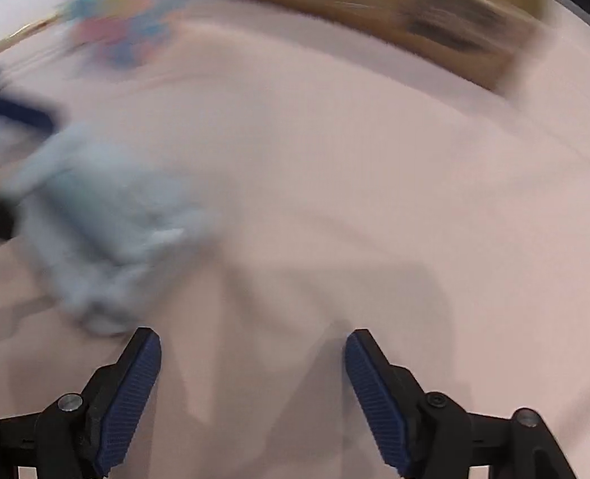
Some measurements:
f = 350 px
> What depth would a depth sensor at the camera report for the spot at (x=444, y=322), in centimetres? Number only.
12.3
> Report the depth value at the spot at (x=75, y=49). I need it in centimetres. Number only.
17.5
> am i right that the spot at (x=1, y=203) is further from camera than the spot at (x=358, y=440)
no
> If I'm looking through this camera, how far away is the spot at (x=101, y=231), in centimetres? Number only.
10.6
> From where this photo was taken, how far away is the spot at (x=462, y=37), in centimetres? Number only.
18.8
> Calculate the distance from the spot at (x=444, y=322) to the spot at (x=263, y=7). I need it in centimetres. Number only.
22.7
